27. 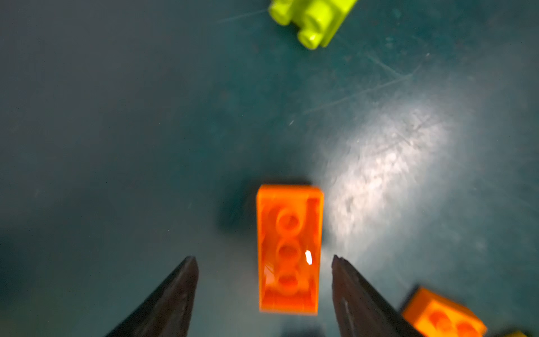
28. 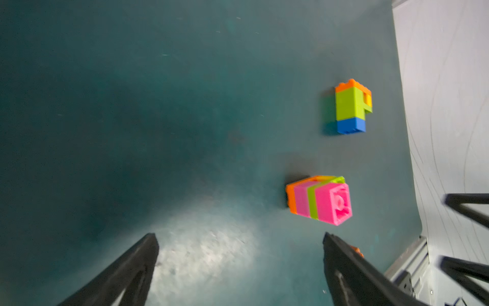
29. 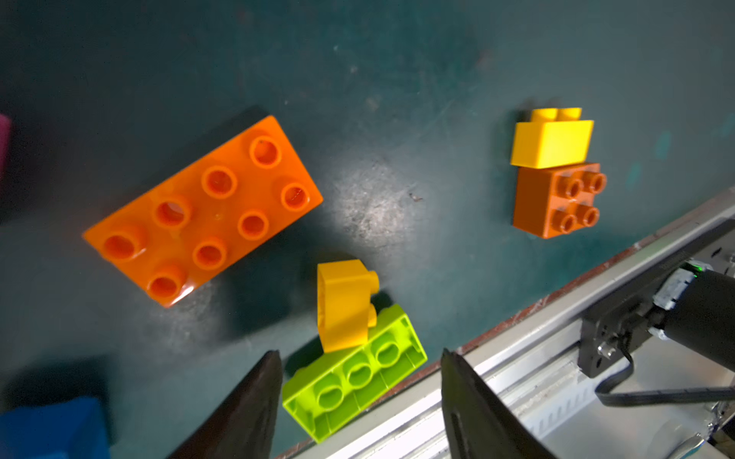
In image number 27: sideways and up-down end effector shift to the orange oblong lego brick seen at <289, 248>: right 1 centimeter / up 1 centimeter
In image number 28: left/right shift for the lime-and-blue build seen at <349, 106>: right 17 centimeters
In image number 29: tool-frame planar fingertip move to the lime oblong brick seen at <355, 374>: left 0 centimeters / down 2 centimeters
